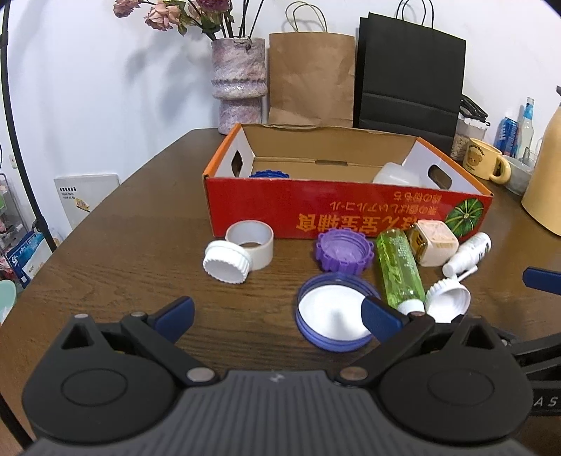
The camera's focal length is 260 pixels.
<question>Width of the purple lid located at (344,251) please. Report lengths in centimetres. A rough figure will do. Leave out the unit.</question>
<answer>6</answer>
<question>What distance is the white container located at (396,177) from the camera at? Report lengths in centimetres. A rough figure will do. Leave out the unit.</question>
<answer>31</answer>
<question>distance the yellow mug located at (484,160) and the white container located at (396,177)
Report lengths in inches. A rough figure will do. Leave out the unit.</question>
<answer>15</answer>
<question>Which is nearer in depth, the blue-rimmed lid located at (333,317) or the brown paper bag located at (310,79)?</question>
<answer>blue-rimmed lid</answer>
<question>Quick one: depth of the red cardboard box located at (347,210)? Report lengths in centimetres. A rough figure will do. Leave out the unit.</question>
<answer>25</answer>
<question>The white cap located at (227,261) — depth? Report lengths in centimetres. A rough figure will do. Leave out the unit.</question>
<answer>20</answer>
